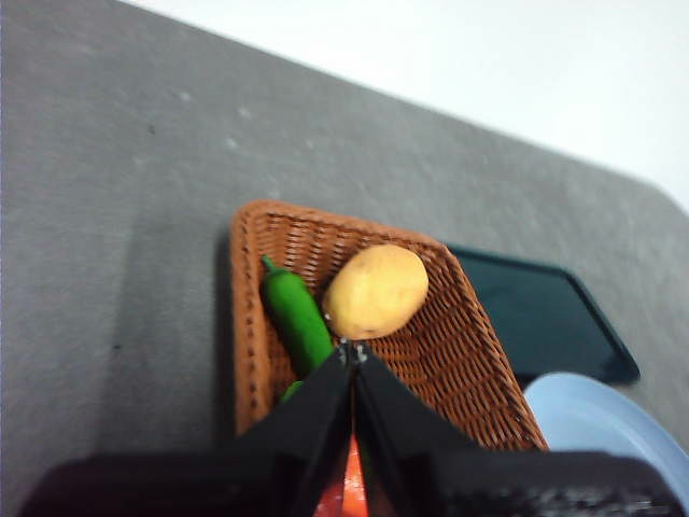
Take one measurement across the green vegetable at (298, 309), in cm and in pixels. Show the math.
Physical span ≈ 3.3 cm
Opposite edges: (272, 322), (315, 302)
Span in pixels = √((315 - 272)² + (322 - 302)²) = 47 px
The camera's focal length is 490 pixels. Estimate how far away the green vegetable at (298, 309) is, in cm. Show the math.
Depth = focal length × physical span / span in pixels = 490 × 3.3 / 47 = 34.4 cm
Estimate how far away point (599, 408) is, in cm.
44.4
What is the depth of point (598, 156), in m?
1.000
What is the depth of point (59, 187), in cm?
36.8
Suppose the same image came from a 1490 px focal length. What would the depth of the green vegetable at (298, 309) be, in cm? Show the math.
Depth = focal length × physical span / span in pixels = 1490 × 3.3 / 47 = 104.6 cm
